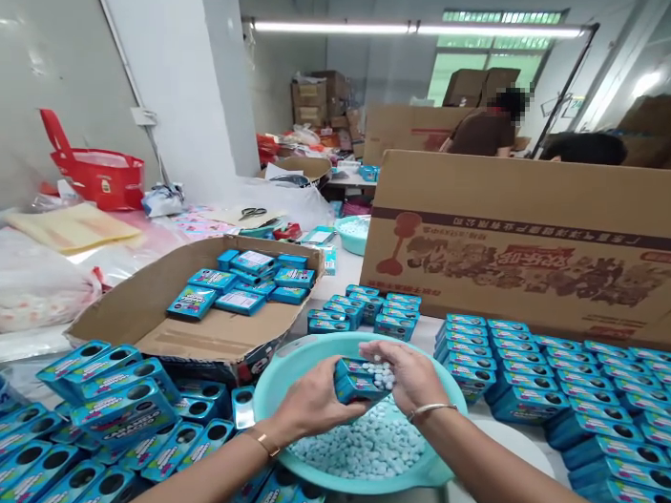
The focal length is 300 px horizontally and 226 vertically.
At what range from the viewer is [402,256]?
0.711 metres

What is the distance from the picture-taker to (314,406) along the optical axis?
0.329 metres

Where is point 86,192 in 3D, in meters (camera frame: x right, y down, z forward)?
(-0.818, -0.246, 1.048)

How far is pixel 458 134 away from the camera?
2.197 meters

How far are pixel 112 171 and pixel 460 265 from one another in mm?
1112

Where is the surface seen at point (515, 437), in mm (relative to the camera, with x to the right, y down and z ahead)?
(283, 385, 410)

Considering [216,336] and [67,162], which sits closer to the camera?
[216,336]

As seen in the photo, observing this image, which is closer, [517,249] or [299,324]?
[517,249]

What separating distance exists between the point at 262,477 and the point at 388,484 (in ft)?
0.495

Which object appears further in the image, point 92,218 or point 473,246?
point 92,218

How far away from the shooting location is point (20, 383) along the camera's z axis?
51.5 cm

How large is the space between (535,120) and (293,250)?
7.394m

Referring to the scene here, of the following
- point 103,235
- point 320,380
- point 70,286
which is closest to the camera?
point 320,380

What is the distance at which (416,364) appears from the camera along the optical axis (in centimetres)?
33.6

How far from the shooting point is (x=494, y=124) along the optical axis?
2.145 metres

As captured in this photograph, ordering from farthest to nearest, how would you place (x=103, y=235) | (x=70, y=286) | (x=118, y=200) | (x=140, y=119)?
(x=140, y=119), (x=118, y=200), (x=103, y=235), (x=70, y=286)

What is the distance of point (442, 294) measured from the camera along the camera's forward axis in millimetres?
746

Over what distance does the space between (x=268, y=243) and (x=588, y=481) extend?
93.3 cm

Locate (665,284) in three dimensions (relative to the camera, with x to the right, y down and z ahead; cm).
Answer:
(68.2, 9.4, 60.5)

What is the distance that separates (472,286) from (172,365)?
0.657 m

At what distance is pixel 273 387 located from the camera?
1.453ft

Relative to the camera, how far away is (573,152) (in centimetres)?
113.7

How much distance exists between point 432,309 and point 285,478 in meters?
0.604
